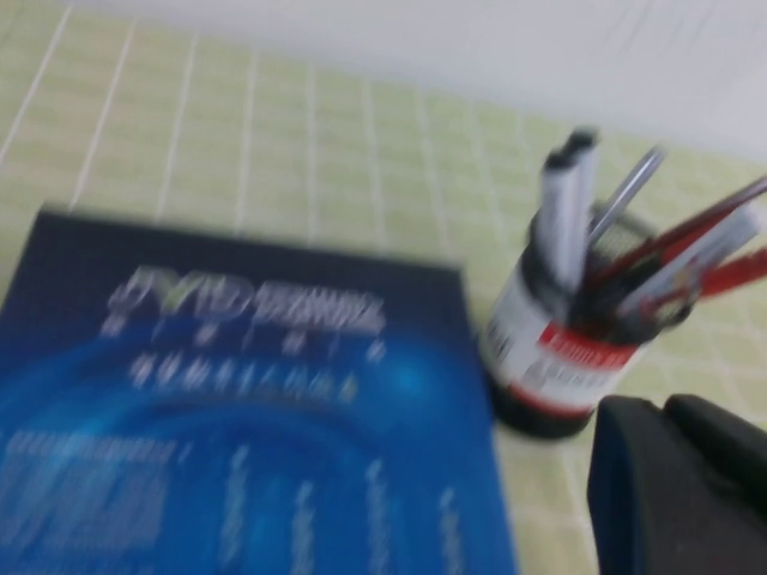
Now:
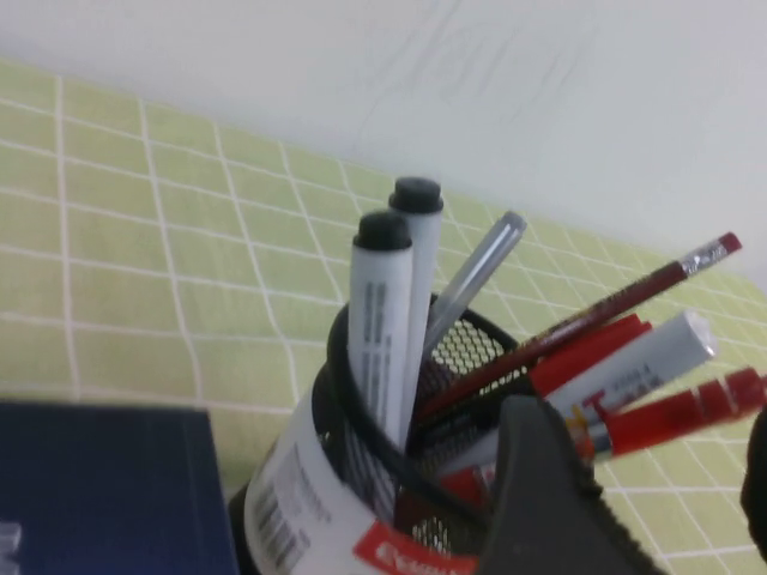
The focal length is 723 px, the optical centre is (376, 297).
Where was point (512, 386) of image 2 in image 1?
[650, 262]
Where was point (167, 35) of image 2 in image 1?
[434, 45]
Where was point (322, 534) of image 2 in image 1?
[522, 333]
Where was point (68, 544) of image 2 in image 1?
[400, 310]
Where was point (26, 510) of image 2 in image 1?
[381, 295]
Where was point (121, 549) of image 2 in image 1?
[422, 316]
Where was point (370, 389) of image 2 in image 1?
[550, 250]
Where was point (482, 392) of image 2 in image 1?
[632, 266]
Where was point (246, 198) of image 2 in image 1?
[486, 158]
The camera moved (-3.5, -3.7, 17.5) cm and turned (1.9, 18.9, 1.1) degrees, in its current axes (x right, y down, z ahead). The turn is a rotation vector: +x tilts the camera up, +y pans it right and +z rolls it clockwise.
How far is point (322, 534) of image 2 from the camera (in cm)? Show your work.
Same point in image 1: (522, 333)
Lens distortion: small
With the camera's turn undone = (522, 333) rotated by (-1.9, -18.9, -1.1) degrees = (282, 356)
Parallax in y = 356 - 534 = -178 px
Pixels from centre = 356 - 297 = 59 px
Depth = (focal length × move down - pixels from centre × move ahead) / parallax = (723 × (-3.7) - 59 × 17.5) / (-178) = (-2675.1 - 1032.5) / (-178) = -3707.6 / (-178) = 20.8 cm
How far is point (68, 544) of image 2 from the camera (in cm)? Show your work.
Same point in image 1: (400, 310)
Lens distortion: small
With the camera's turn undone = (400, 310) rotated by (-1.9, -18.9, -1.1) degrees = (155, 337)
Parallax in y = 337 - 544 = -207 px
Pixels from centre = 337 - 297 = 40 px
Depth = (focal length × move down - pixels from centre × move ahead) / parallax = (723 × (-3.7) - 40 × 17.5) / (-207) = (-2675.1 - 700) / (-207) = -3375.1 / (-207) = 16.3 cm
